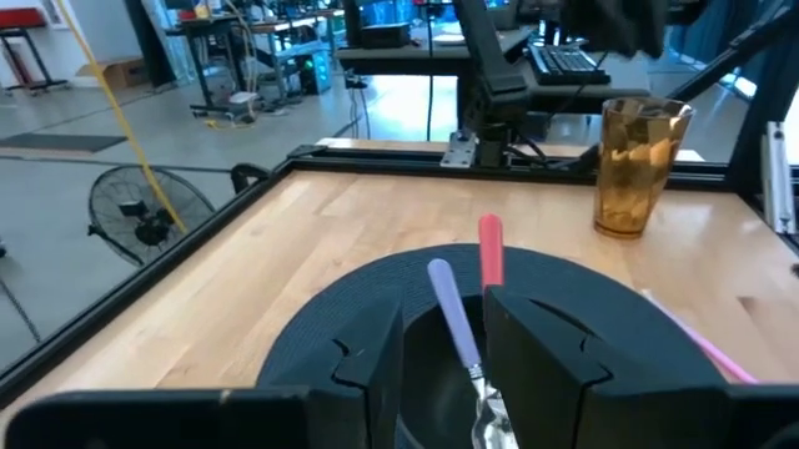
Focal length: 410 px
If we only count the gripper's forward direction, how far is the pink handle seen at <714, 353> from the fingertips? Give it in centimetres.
Approx. 19.2 cm.
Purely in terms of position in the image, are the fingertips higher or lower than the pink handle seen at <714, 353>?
The fingertips are higher in the image.
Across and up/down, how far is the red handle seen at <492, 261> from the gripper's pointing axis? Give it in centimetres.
The gripper should go 5.9 cm right and 7.6 cm down.
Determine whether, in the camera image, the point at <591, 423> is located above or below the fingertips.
The point at <591, 423> appears below the fingertips in the camera image.
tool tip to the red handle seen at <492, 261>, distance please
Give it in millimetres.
213 mm from the fingertips.
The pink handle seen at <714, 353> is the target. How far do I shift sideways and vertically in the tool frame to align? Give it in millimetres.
Shift 259 mm right and 164 mm down.
